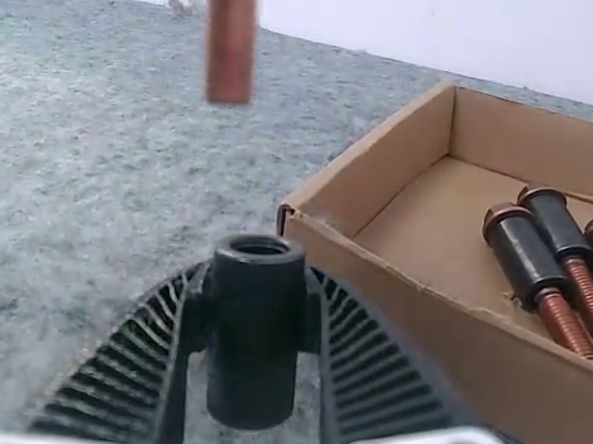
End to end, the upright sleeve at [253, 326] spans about 4 cm.
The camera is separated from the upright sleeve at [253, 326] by 12 cm.
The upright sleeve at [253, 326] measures 2 cm across.
